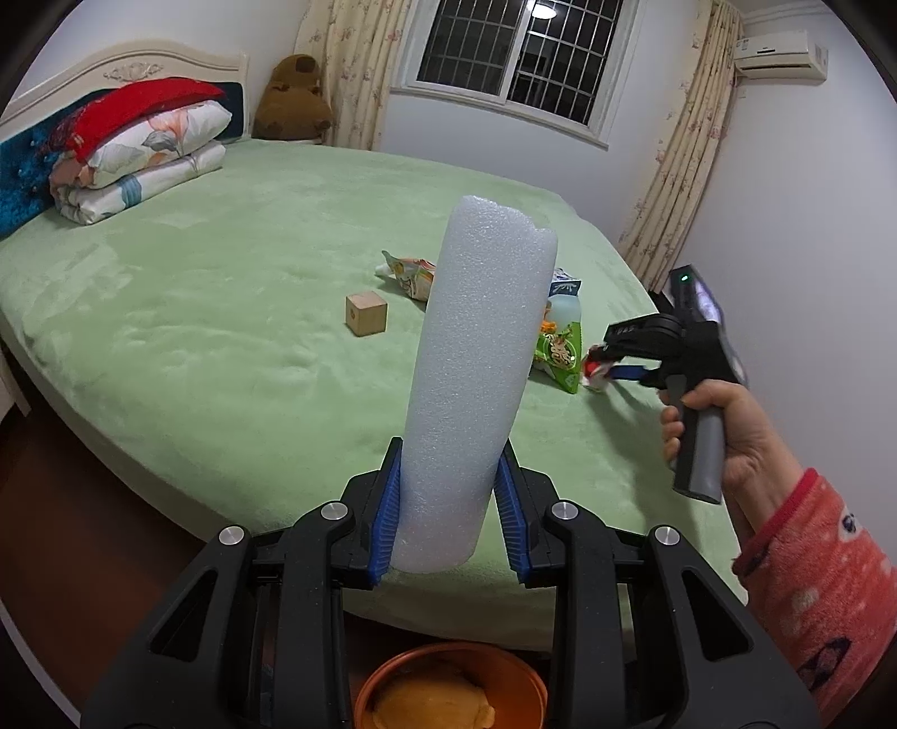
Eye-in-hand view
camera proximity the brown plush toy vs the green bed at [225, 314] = The green bed.
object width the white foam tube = 3.1 cm.
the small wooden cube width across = 4.5 cm.
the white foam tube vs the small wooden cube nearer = The white foam tube.
